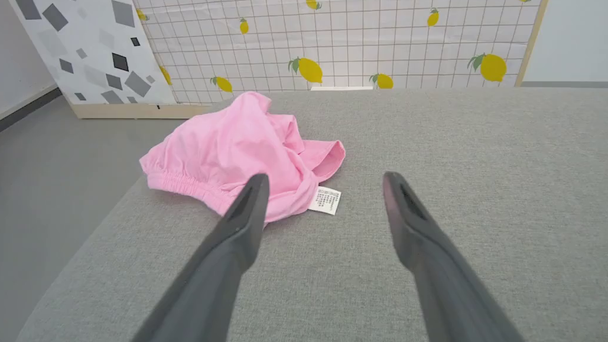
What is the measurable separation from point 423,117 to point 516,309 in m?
0.251

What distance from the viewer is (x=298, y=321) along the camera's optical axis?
0.703 feet

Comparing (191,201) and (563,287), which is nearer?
(563,287)

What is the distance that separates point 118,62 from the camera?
1107 mm

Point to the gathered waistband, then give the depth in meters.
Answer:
(185, 187), 0.306 meters

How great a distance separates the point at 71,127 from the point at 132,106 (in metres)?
0.385

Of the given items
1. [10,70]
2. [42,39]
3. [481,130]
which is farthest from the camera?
[10,70]

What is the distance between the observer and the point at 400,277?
22.3 cm

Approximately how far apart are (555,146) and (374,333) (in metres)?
0.287

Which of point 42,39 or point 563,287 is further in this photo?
point 42,39

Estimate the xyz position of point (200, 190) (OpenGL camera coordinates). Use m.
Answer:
(-0.107, -0.019, -0.301)

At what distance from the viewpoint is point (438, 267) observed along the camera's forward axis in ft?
0.227

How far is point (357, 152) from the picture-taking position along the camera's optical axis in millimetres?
337

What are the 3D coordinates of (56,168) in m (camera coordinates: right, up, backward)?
(-0.946, 0.009, -1.106)

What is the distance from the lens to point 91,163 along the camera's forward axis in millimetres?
1095

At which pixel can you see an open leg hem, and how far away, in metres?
(331, 157), 0.305 metres

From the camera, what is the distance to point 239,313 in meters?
0.225

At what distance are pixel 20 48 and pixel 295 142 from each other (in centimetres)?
190.6

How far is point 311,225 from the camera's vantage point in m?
0.269
